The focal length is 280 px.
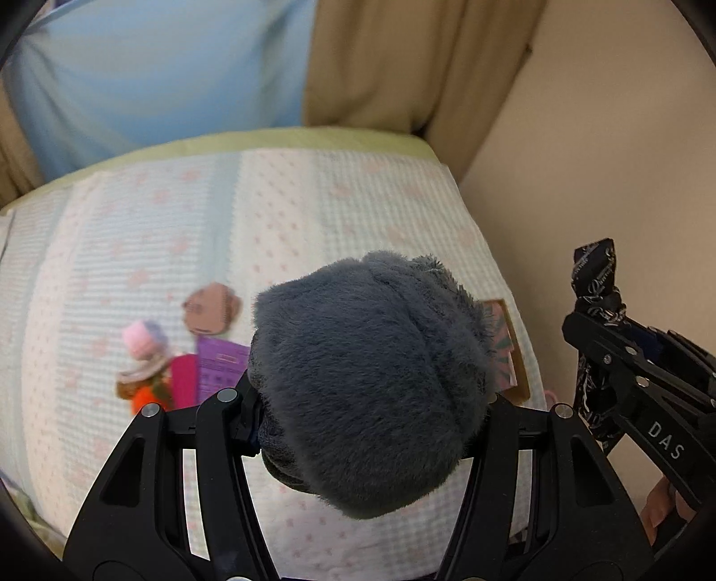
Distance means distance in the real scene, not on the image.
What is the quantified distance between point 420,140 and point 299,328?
33.75 inches

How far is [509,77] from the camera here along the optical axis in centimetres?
51.3

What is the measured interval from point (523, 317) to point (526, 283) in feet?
0.298

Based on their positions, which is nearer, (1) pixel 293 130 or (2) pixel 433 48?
(2) pixel 433 48

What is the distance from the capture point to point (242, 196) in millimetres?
521

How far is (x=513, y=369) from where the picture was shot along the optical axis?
1.115ft

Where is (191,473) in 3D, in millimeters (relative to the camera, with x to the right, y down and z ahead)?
(-233, 273, 266)

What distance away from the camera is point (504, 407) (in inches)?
2.73

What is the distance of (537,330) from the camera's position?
0.578 meters

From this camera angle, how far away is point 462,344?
67 mm

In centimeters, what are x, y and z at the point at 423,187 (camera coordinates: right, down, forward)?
(16.2, -22.8, 63.8)

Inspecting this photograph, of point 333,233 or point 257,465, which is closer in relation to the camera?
point 257,465

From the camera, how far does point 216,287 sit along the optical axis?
0.395 metres

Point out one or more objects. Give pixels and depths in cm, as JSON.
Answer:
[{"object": "grey plush toy", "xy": [371, 380], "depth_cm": 6.1}, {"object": "pink-hatted doll", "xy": [146, 362], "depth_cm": 31.7}, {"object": "purple card", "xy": [222, 369], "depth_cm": 34.3}, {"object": "bed", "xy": [278, 215], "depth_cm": 51.3}]

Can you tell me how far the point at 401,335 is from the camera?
0.218 feet

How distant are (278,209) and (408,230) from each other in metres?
0.268

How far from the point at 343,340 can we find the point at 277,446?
0.125 feet

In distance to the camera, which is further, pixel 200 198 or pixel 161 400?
pixel 200 198
